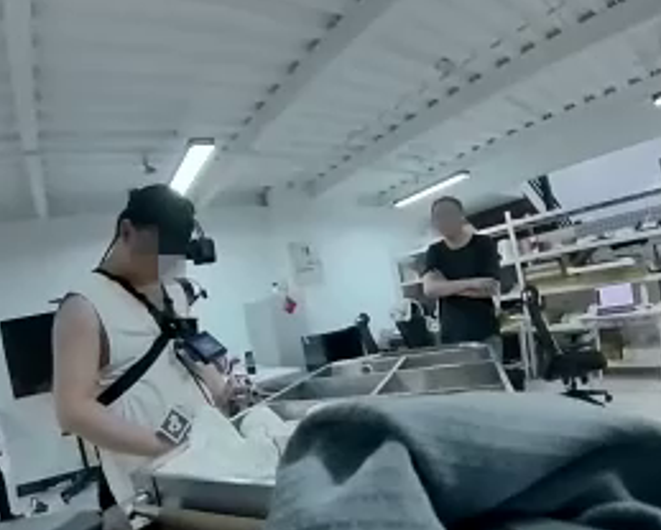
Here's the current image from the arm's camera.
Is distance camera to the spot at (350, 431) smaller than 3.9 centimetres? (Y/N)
N.
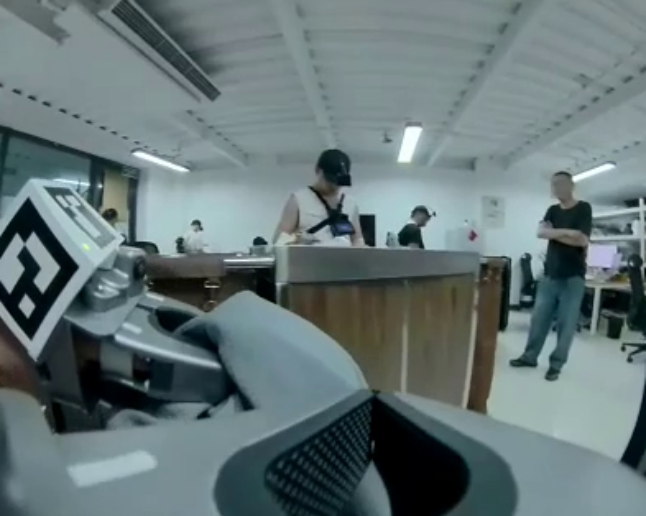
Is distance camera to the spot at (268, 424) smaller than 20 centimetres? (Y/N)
Y.
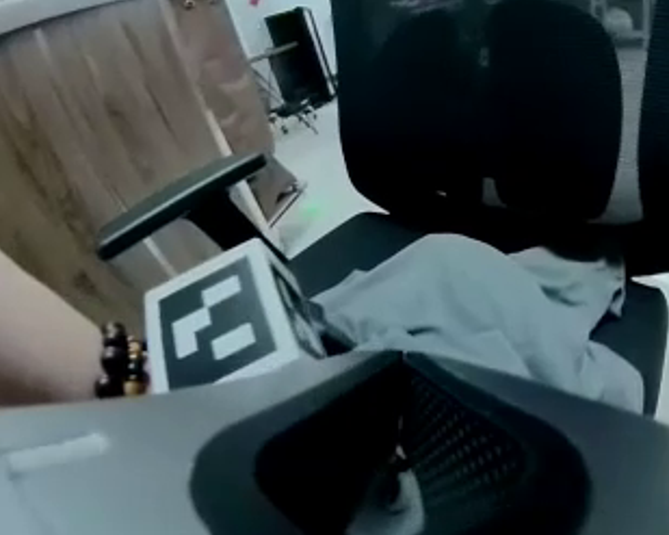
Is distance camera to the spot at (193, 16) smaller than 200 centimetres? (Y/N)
Y.
